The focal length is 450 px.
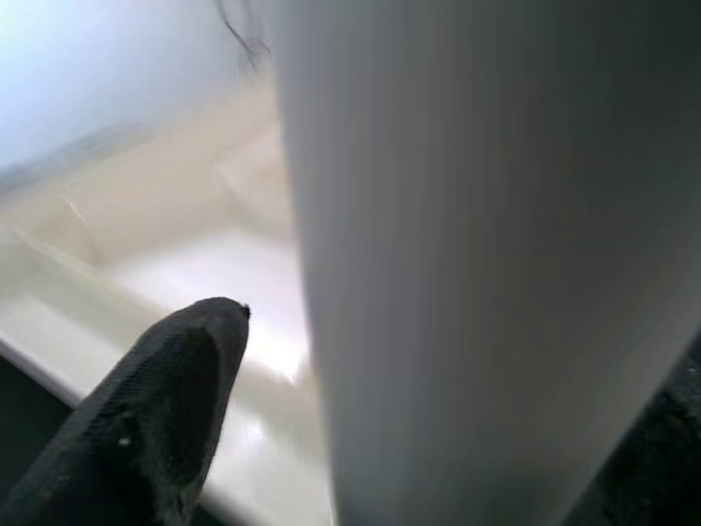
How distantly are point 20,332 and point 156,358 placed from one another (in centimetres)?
22.0

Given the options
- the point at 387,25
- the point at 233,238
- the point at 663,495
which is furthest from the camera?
the point at 233,238

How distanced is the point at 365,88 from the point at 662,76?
0.093 feet

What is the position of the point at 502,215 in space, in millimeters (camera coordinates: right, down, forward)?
(16, -5, 48)

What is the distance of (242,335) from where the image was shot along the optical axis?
87 millimetres

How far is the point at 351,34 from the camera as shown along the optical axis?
0.140ft

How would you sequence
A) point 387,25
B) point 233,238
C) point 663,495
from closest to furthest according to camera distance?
point 387,25, point 663,495, point 233,238

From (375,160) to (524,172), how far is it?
0.052ft

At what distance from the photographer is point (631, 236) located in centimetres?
4.8

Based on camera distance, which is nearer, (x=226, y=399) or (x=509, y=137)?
(x=509, y=137)

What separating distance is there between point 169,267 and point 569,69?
0.293m

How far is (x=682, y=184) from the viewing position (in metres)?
0.048

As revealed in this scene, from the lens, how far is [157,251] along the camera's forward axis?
0.311 m

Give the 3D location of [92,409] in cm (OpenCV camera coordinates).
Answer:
(-3.6, 2.1, 6.2)

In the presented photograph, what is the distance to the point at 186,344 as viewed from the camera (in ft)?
0.234

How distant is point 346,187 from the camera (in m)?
0.045

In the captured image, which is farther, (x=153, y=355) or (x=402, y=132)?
(x=153, y=355)

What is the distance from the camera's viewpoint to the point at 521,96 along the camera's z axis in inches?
1.69

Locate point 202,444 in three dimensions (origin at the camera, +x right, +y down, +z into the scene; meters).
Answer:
(-0.024, 0.030, 0.071)

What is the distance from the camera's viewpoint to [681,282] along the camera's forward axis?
55mm

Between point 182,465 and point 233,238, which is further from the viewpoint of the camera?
point 233,238

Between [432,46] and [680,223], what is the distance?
3.7cm
